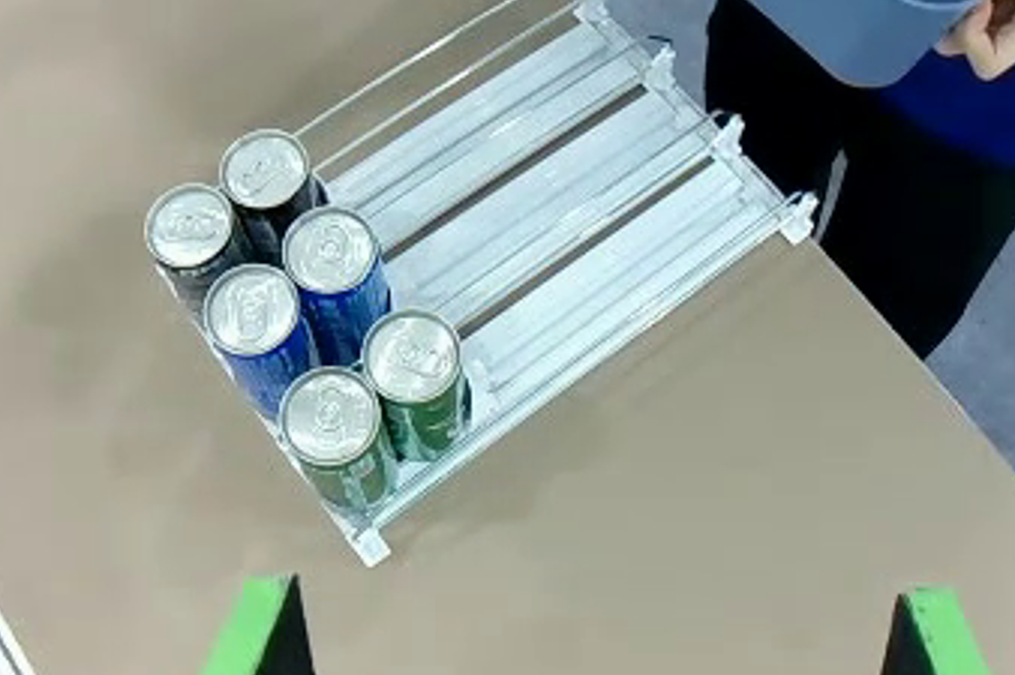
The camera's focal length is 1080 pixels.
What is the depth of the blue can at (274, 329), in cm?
57.6
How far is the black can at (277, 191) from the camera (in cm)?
61.7
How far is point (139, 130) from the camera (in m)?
0.742
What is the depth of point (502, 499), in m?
0.664
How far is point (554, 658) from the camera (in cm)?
62.9
